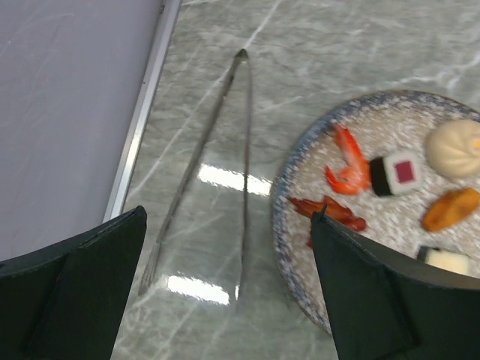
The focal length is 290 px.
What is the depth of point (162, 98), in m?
0.33
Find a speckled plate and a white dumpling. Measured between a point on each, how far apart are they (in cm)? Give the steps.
Speckled plate: at (385, 121), depth ≈ 31.4 cm
White dumpling: at (454, 142), depth ≈ 28.2 cm
Difference across the image ≈ 5.7 cm
Depth difference = 31.4 - 28.2 = 3.2 cm
Total distance = √(difference across the image² + depth difference²) = √(5.7² + 3.2²) = 6.5 cm
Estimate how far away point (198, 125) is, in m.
0.33
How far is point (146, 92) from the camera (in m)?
0.33
